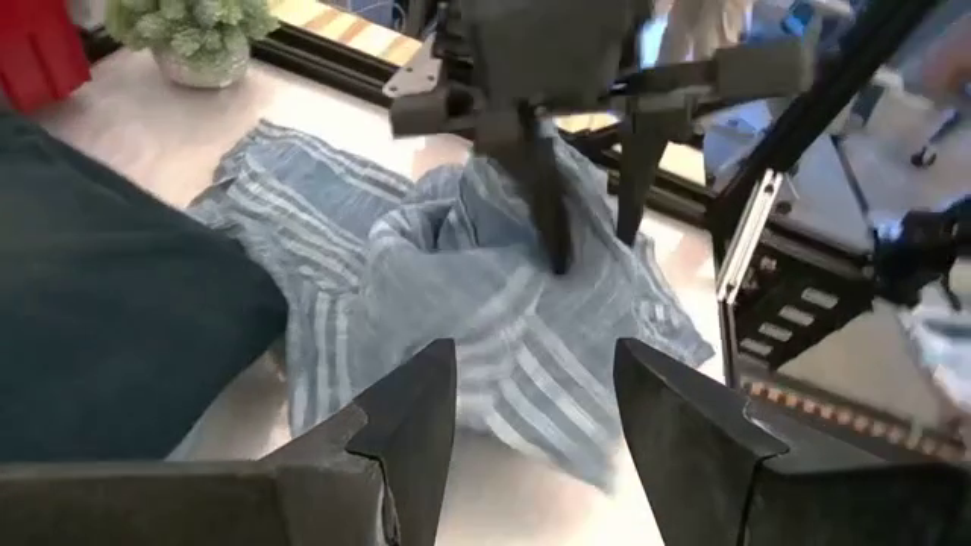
Operator: Is a small rightward camera yaw a good way to centre the dark garment at (143, 310)?
Robot: no
Operator: For the longest reach from an image edge to the dark garment at (143, 310), should the arm enter from the right or left edge?
Robot: right
